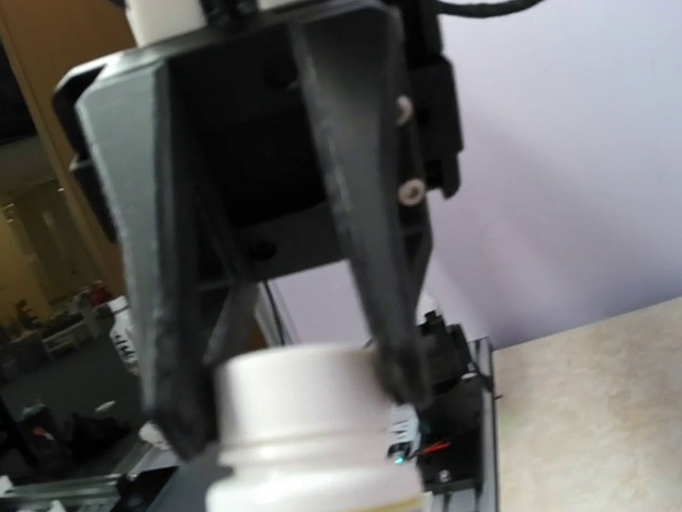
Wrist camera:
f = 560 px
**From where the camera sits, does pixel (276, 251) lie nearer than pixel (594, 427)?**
Yes.

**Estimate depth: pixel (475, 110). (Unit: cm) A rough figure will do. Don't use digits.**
Seventy centimetres.

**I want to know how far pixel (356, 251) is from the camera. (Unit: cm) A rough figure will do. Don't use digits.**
Eight centimetres.

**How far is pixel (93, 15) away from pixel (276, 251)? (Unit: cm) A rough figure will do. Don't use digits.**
One hundred fifty-eight centimetres.

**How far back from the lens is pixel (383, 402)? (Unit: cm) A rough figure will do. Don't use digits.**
Eight centimetres.

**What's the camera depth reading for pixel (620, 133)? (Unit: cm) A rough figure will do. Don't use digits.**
Sixty-seven centimetres.

